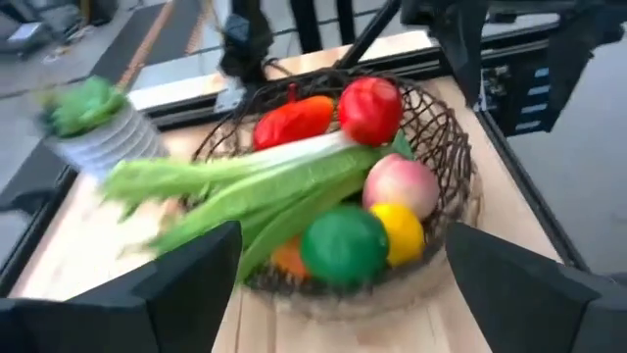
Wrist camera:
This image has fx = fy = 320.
| the yellow lemon forward offset from fingertips along the tool axis | 7.4 inches |
| the yellow lemon L/R of the gripper | right |
